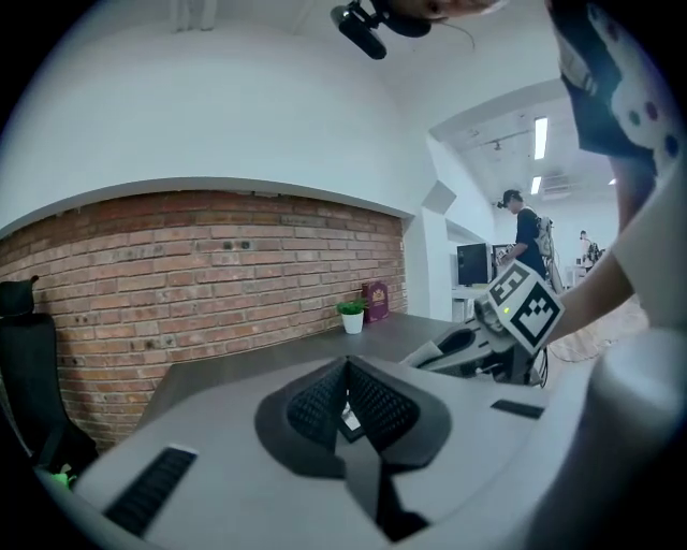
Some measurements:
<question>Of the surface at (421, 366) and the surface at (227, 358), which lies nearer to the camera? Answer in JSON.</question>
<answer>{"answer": "surface at (421, 366)"}</answer>
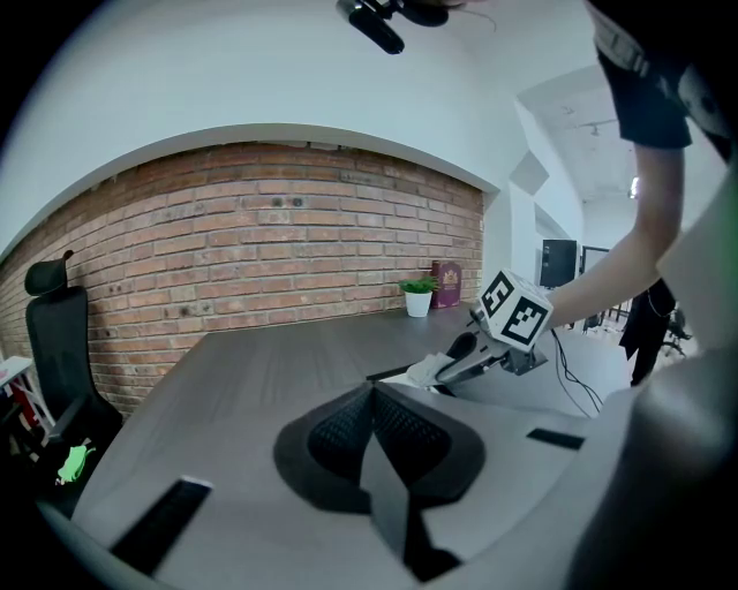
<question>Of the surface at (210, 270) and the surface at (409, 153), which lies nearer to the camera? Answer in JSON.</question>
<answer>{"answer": "surface at (210, 270)"}</answer>
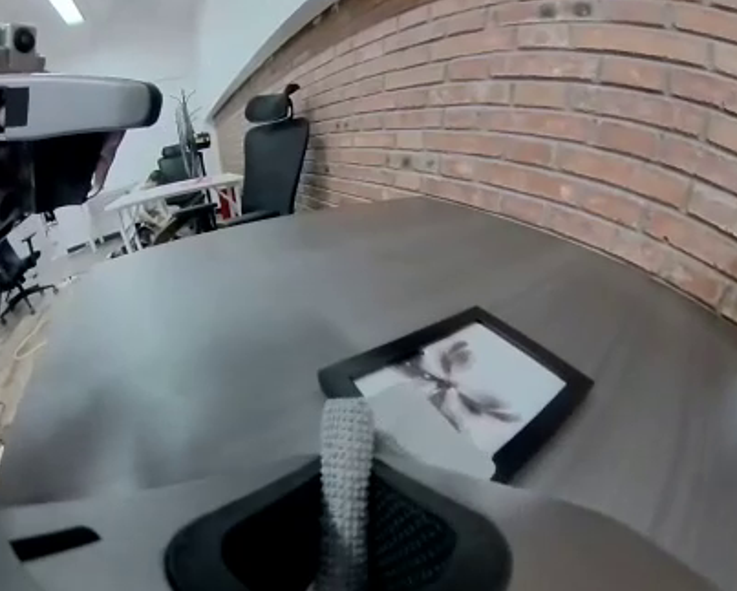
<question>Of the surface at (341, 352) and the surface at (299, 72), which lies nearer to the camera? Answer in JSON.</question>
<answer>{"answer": "surface at (341, 352)"}</answer>
